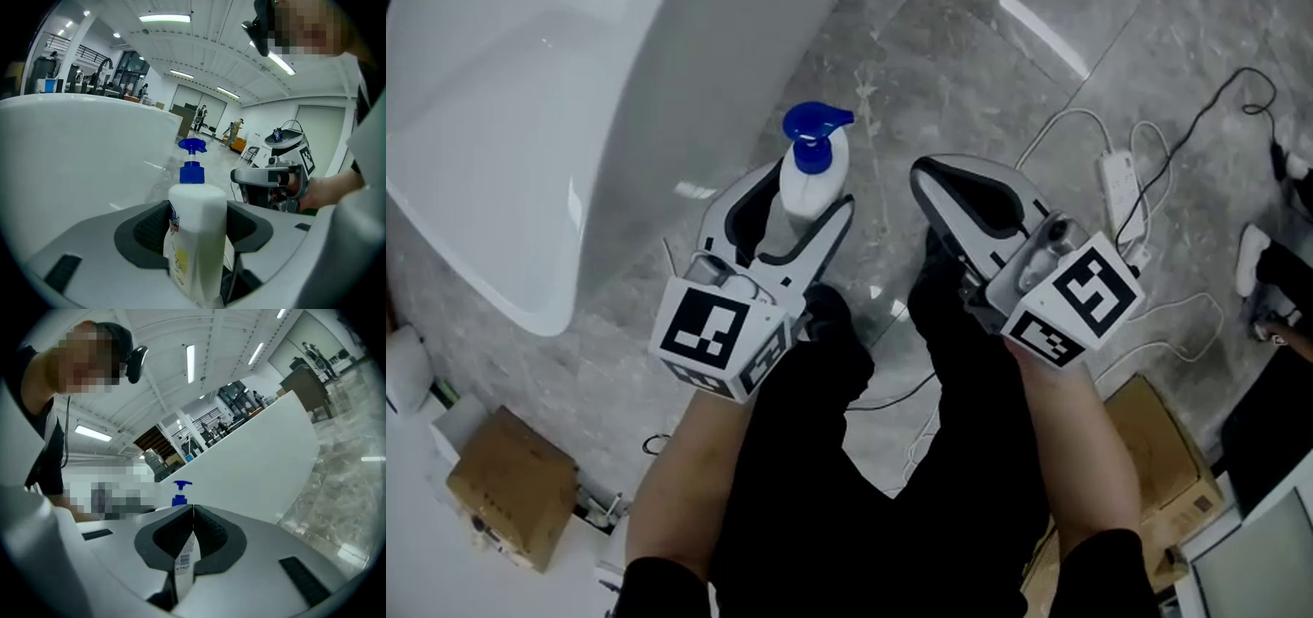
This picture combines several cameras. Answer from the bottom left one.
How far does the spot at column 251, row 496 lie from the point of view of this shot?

around 79.1 centimeters

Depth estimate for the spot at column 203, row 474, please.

around 95.3 centimeters

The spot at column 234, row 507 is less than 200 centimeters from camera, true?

yes

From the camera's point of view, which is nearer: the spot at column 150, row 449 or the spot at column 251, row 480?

the spot at column 251, row 480

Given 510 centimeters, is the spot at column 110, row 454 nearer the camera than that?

yes

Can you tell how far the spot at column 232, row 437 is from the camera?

around 101.2 centimeters

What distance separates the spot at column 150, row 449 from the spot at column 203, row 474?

around 328.7 centimeters

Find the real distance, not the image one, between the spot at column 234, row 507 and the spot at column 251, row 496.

around 20.8 centimeters

